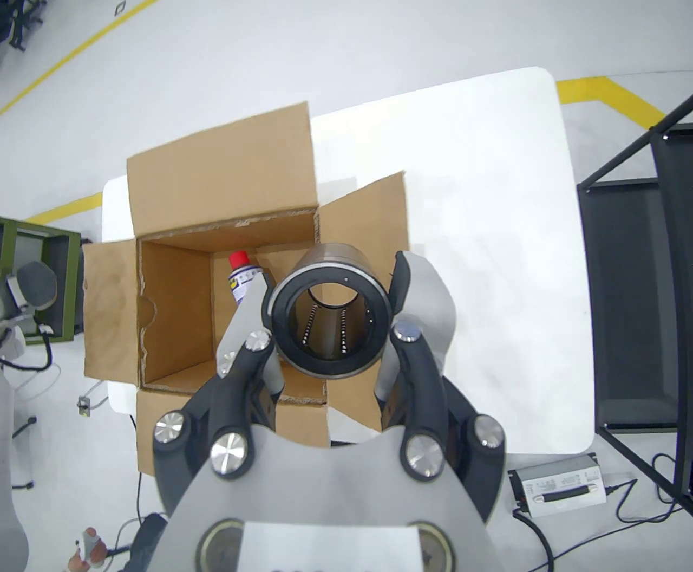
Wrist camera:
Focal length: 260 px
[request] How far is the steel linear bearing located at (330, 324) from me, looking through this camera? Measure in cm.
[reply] The steel linear bearing located at (330, 324) has a depth from the camera of 13.6cm.
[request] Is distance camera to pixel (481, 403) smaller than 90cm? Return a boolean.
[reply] True
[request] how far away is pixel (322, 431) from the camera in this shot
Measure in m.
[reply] The estimated depth of pixel (322, 431) from the camera is 0.292m.
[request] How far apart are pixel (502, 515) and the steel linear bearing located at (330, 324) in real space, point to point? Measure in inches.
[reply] A straight line from pixel (502, 515) to the steel linear bearing located at (330, 324) would be 47.9in long.
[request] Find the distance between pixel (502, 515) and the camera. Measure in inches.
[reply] Pixel (502, 515) has a depth from the camera of 32.7in.
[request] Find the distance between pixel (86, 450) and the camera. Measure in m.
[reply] Seen from the camera, pixel (86, 450) lies at a depth of 1.445m.
